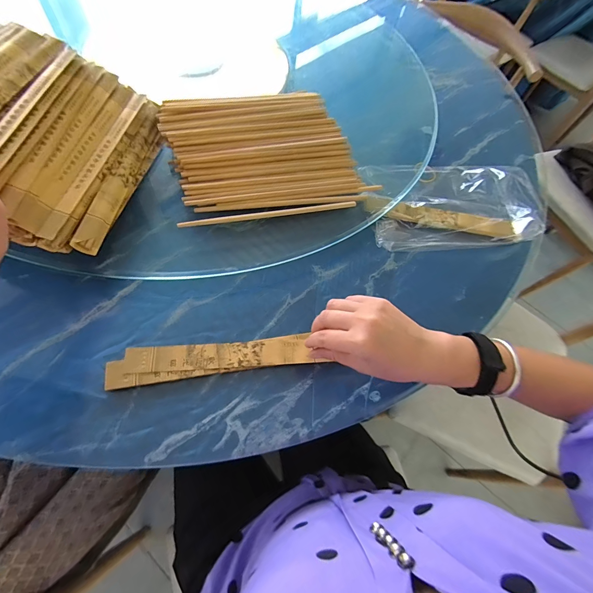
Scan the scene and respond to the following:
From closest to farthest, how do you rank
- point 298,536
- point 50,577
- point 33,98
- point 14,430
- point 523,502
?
point 298,536, point 14,430, point 33,98, point 50,577, point 523,502

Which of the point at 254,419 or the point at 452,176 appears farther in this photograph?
the point at 452,176

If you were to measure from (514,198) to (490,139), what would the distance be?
197mm

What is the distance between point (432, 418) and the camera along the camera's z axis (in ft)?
2.262

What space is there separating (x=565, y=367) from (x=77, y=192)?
58.2cm

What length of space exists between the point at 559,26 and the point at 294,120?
205.8 centimetres

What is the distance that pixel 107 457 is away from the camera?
329 mm

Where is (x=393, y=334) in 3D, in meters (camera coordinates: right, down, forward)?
(0.091, 0.036, 0.299)

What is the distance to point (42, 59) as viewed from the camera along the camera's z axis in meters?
0.400

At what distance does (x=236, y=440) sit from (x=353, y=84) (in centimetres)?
70.1

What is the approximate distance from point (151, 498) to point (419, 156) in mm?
1124

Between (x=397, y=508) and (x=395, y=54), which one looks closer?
(x=397, y=508)

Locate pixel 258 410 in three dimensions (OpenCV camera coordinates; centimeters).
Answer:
(-4.5, 13.3, 36.9)

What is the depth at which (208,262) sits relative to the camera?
44.7 cm

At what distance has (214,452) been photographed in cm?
34.4

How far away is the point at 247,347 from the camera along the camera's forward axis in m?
0.385

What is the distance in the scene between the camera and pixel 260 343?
1.278 ft

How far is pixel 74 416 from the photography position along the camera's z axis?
343mm

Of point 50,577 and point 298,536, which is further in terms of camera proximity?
point 50,577

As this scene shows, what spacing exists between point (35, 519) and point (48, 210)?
43.8 cm

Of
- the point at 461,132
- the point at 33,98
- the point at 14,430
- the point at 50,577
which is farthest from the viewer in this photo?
the point at 461,132

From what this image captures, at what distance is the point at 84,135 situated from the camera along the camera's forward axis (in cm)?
40.5

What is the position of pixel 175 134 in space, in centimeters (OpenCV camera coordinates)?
(-16.9, -22.7, 44.3)
